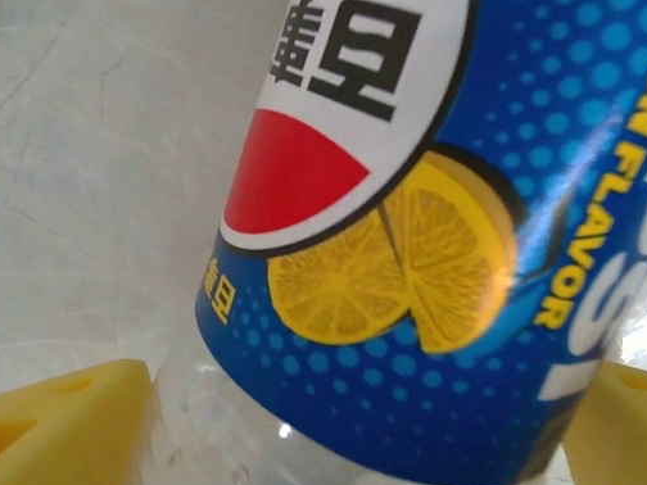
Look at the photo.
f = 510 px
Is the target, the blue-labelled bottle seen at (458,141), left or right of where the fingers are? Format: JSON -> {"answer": "right"}
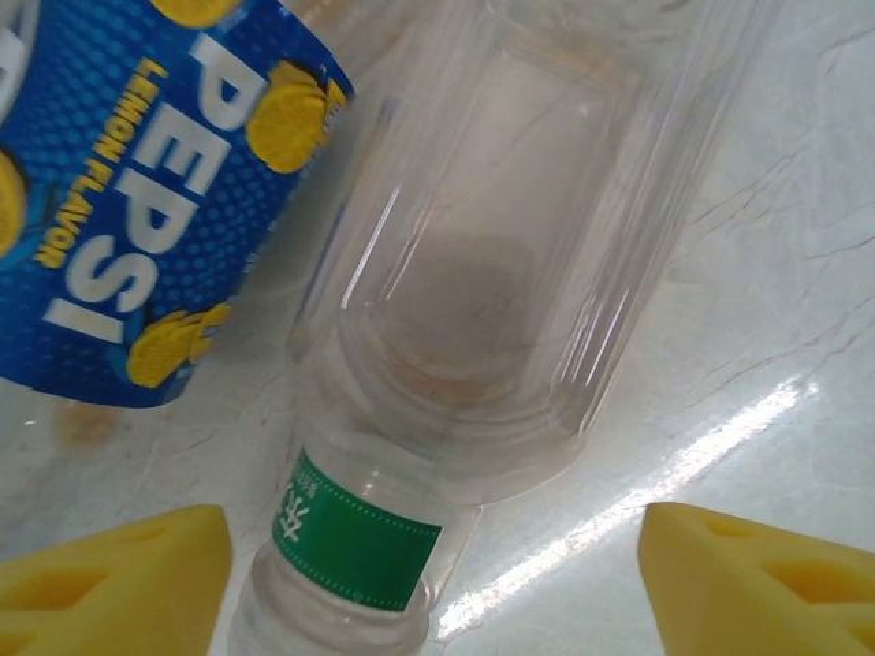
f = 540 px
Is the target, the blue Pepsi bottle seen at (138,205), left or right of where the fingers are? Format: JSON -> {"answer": "left"}
